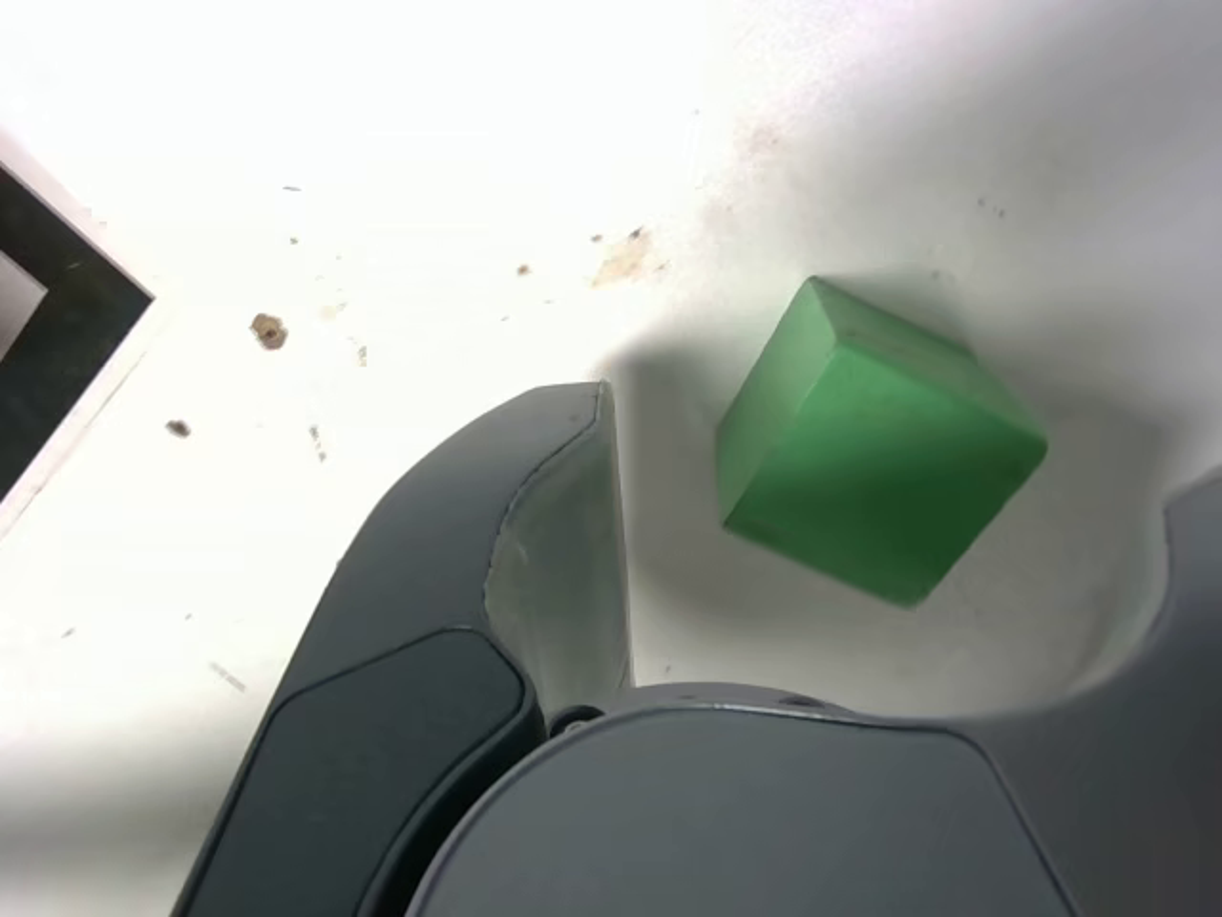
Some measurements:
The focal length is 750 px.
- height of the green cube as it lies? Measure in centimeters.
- Its top is 4.1 cm up.
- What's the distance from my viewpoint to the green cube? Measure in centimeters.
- Estimated at 12.1 cm.
